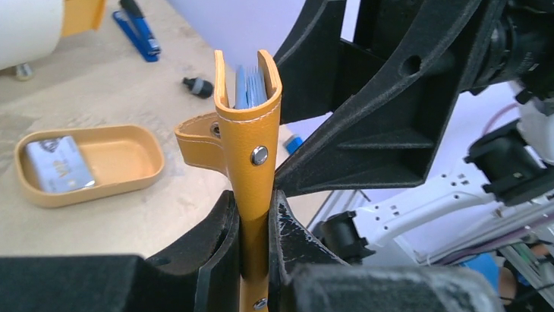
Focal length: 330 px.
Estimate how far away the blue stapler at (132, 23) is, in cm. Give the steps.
Actual size: about 14.7 cm
Endpoints: (119, 1), (156, 60)
Size in the image = sqrt((156 - 119)^2 + (60 - 1)^2) = 70 px
Depth = focal length * actual size / size in the image = 330 * 14.7 / 70 = 69.3 cm
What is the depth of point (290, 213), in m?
0.110
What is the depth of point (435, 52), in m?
0.128
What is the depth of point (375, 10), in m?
0.188
